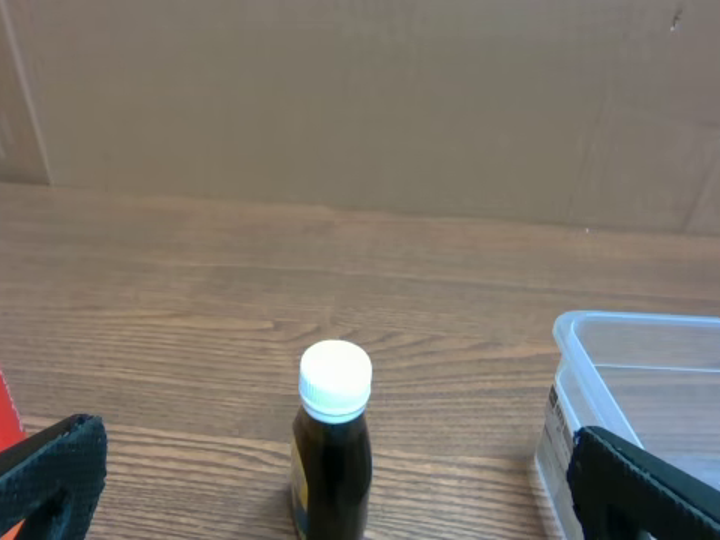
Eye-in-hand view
The left/right displacement of the bottle at (329,443) relative to the tool tip is 0.1 in left.
For the fingertips to be even with the bottle at (329,443), the arm must advance 2.9 in.
